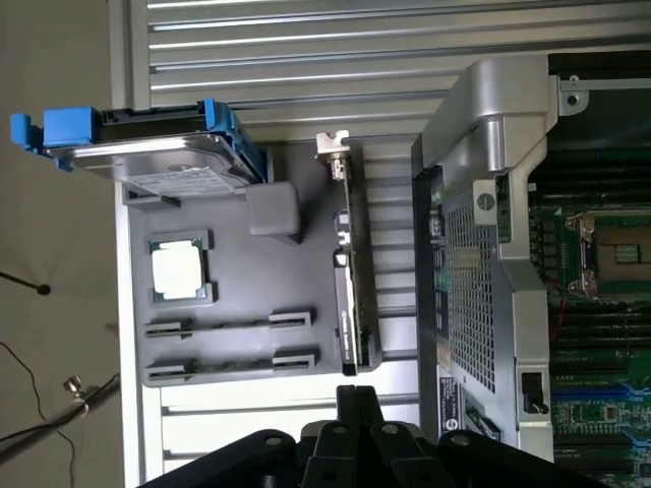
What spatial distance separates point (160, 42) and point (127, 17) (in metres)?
0.040

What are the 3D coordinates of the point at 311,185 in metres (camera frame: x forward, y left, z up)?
(0.364, 0.012, 0.057)

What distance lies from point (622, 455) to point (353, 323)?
0.873ft

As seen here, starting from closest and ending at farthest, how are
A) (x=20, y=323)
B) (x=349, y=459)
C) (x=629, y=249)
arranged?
(x=349, y=459) → (x=629, y=249) → (x=20, y=323)

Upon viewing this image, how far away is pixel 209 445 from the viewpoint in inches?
14.32

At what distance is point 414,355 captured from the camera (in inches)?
14.22

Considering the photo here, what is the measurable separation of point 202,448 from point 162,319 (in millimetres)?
125

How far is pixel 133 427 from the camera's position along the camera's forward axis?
365mm

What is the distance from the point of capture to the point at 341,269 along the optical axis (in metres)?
0.283

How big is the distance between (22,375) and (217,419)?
4.046ft

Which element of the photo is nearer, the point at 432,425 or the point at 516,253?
the point at 516,253

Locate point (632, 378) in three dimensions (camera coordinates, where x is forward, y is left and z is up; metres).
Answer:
(0.338, -0.263, -0.111)

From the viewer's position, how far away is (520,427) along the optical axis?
0.192 m

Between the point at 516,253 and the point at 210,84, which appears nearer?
the point at 516,253

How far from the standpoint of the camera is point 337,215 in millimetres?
288

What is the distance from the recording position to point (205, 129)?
0.216m

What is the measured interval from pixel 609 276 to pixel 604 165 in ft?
0.316

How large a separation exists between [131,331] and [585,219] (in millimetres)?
416

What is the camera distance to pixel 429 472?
0.083m

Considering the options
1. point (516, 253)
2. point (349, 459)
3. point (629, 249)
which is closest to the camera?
point (349, 459)

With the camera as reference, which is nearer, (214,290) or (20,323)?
(214,290)

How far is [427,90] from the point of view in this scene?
372 mm

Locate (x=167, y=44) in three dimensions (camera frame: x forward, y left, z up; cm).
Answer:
(38.1, 15.1, 19.7)
